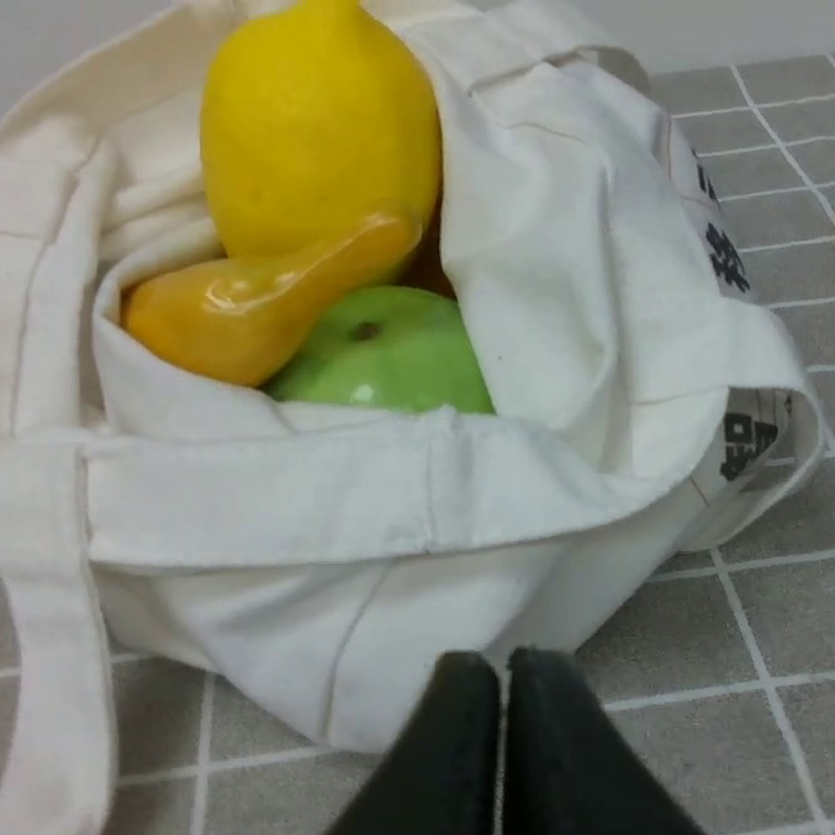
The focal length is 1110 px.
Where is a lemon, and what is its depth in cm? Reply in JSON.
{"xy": [318, 100], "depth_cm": 26.0}
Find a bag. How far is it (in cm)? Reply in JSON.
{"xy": [302, 544], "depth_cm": 22.6}
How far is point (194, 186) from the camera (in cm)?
32.4
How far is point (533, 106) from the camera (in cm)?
28.6
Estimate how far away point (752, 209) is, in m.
0.448
